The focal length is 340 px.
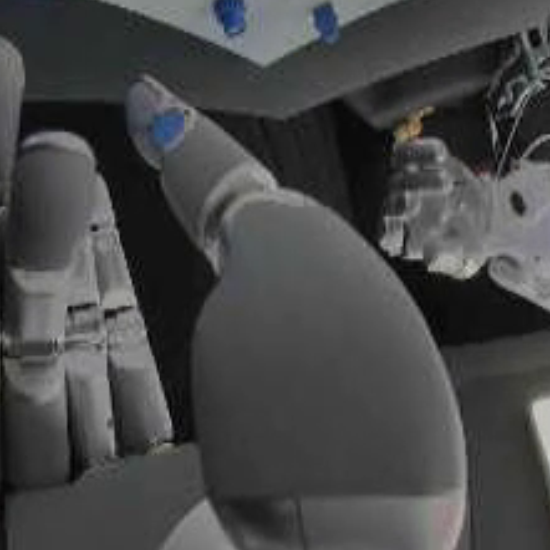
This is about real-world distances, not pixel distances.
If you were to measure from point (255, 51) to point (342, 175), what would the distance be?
8.291 feet

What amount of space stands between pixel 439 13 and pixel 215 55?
30.0 cm

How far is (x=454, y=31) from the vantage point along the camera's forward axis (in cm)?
46.3

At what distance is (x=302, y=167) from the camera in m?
1.819

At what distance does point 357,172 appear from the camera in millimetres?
2783

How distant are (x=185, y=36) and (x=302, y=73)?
275 millimetres

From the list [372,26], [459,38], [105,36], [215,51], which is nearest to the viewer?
[105,36]

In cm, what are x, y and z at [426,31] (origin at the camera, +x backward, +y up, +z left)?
(-43.2, 27.4, -23.9)

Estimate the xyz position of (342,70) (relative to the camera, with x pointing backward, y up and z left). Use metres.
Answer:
(-0.522, 0.265, -0.123)

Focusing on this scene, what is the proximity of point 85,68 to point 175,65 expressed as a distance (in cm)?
9.4

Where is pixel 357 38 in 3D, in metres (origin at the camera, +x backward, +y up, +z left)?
(-0.391, 0.235, -0.117)

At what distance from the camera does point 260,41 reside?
0.286 metres

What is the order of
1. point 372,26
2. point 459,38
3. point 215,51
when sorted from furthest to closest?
point 459,38 → point 372,26 → point 215,51

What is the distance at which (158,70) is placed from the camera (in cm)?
27.3

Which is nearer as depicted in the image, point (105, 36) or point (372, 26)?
point (105, 36)

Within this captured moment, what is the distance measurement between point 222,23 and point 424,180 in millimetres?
169

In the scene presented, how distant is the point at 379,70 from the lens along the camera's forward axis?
1.966 ft

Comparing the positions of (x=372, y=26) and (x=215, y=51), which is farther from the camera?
(x=372, y=26)

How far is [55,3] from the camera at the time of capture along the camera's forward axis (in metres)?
0.128

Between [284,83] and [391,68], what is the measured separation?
10.26 inches

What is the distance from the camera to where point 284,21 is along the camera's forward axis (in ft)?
0.860

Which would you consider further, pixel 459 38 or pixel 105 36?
pixel 459 38

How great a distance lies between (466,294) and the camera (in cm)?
263.2
